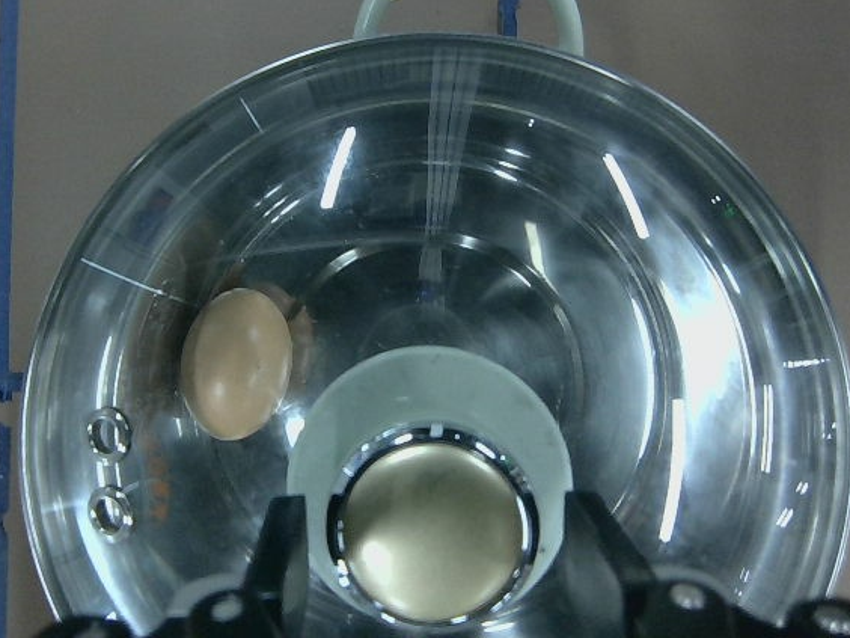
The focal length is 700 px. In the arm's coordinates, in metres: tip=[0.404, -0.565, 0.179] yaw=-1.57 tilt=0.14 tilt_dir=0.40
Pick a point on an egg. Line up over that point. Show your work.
Egg: at (235, 358)
Where the gripper would land: (434, 533)
Gap right in the picture ≈ -0.072 m
Gap up in the picture ≈ 0.032 m
Picture right, in the arm's axes = (cos(yaw), sin(yaw)) = (cos(-1.57), sin(-1.57)) = (0.001, -1.000)
Picture up, in the arm's axes = (-sin(yaw), cos(yaw)) = (1.000, 0.001)
Move = gap right × picture right + gap up × picture up = -0.072 × (0.001, -1.000) + 0.032 × (1.000, 0.001) = (0.032, 0.072) m
Goal = tip + move = (0.404, -0.565) + (0.032, 0.072) = (0.436, -0.493) m
Length of the move = √(0.032² + 0.072²) = 0.079 m
Lined up before the move (within 0.02 m)? 0.079 ≥ 0.02, so no
